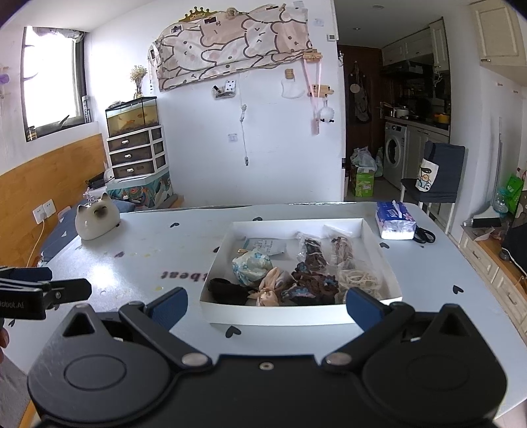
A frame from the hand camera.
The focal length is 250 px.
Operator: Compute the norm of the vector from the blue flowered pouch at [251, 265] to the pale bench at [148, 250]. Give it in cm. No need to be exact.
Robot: Close to 32 cm.
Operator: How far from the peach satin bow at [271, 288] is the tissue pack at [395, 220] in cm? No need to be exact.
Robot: 34 cm
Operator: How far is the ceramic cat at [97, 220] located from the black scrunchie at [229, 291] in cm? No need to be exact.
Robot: 58 cm
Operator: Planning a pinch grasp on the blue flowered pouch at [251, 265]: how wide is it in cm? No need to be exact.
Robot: Something like 7 cm.
